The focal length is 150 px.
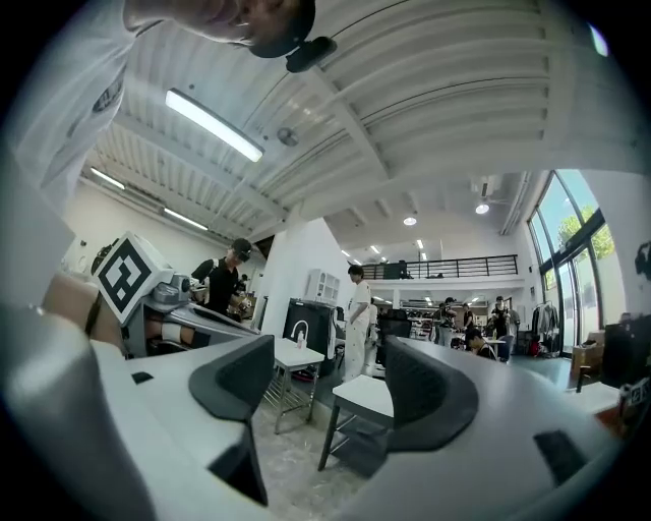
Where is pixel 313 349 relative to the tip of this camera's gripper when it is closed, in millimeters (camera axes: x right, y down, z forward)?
(-166, 1105, 1763)

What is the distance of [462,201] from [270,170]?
7.060 m

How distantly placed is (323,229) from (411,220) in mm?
3887

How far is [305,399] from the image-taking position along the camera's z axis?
1346 millimetres

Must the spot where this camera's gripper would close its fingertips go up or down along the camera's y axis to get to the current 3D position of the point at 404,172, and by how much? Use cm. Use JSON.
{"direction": "up", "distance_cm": 100.0}

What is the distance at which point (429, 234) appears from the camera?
6.187 m

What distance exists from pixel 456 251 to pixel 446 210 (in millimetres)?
1884

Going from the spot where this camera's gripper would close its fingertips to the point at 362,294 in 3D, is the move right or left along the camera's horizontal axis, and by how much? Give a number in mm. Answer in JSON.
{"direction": "right", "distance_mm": 442}

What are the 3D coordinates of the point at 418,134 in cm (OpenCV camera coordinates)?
(87.4, -121.4, 108.9)

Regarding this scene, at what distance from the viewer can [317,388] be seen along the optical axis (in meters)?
1.627

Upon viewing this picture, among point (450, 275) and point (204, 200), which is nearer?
point (204, 200)

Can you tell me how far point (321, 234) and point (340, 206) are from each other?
2127 mm

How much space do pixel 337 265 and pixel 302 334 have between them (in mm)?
3119

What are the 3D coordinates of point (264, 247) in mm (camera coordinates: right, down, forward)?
(-1742, -397, 4141)

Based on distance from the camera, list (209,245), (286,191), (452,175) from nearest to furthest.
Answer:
(452,175)
(286,191)
(209,245)

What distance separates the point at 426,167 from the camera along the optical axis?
1.241m

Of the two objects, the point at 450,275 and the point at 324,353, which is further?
the point at 450,275

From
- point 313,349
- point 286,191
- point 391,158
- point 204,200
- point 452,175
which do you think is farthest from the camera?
point 204,200

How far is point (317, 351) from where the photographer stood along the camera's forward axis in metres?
1.908

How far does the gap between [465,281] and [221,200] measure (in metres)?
8.212

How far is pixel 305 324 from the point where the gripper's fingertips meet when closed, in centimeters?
169.5

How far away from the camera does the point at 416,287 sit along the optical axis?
6088mm

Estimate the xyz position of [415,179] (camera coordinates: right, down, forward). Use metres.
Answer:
(0.918, -0.854, 1.356)

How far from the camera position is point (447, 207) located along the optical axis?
5410 mm

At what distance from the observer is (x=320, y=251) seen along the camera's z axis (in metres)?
4.059

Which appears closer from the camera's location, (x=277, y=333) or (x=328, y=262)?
(x=277, y=333)

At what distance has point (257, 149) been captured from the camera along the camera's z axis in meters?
1.232
